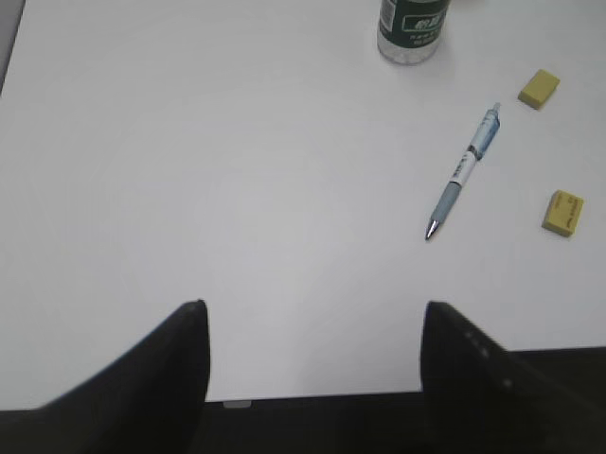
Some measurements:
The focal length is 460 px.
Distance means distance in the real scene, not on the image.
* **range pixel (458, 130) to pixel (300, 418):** 278 millimetres.
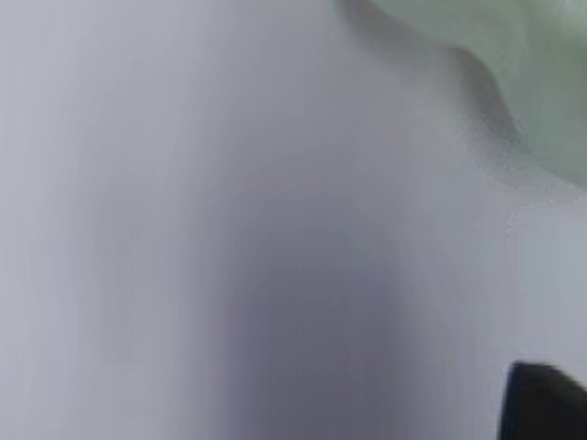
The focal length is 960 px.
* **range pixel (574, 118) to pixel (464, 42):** 40 millimetres.
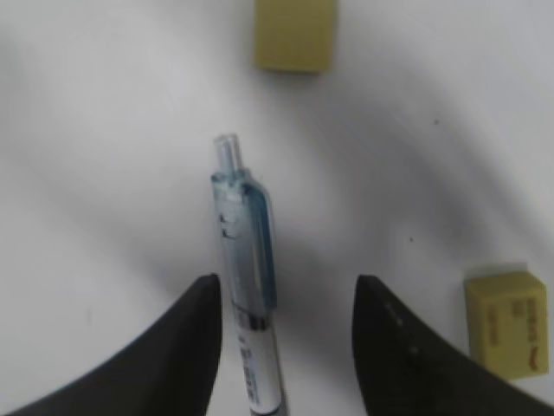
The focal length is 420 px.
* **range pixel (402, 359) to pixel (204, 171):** 85 millimetres.
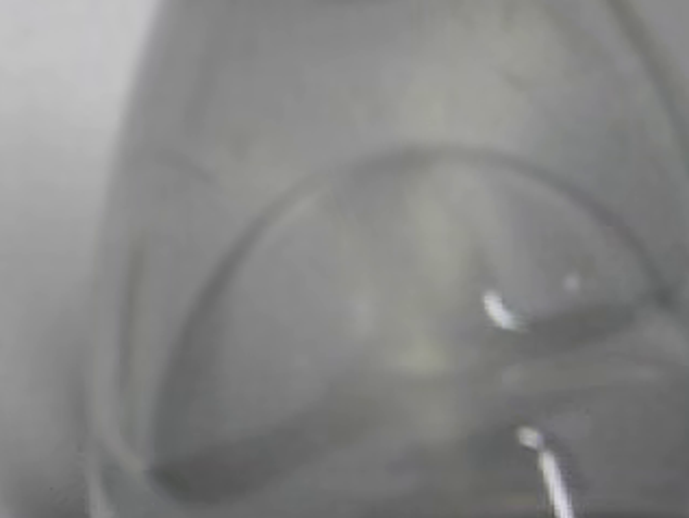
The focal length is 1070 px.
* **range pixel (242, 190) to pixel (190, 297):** 13 millimetres.
